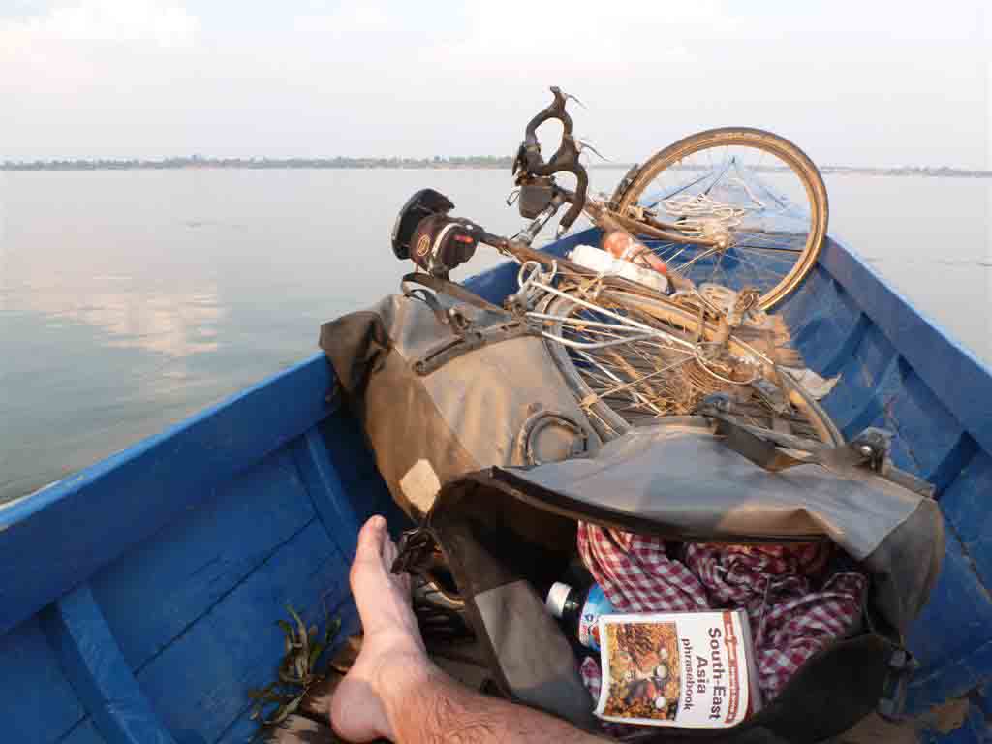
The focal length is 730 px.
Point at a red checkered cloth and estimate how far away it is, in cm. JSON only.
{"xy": [729, 584], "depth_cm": 70.4}
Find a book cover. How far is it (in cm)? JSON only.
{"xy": [676, 669], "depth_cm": 62.4}
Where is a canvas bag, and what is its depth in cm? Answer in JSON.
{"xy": [450, 388], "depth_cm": 102.4}
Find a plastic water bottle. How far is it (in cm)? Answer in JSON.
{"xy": [579, 610], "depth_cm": 76.3}
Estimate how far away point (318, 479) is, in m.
1.068
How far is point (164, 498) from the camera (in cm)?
77.9
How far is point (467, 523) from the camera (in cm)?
78.5
